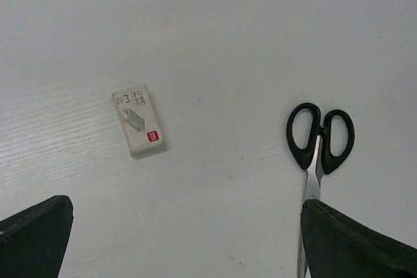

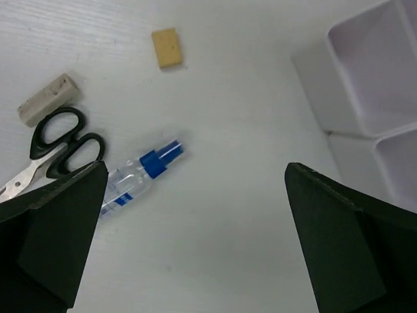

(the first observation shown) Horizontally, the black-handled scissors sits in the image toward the right.
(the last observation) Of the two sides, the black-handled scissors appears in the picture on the left.
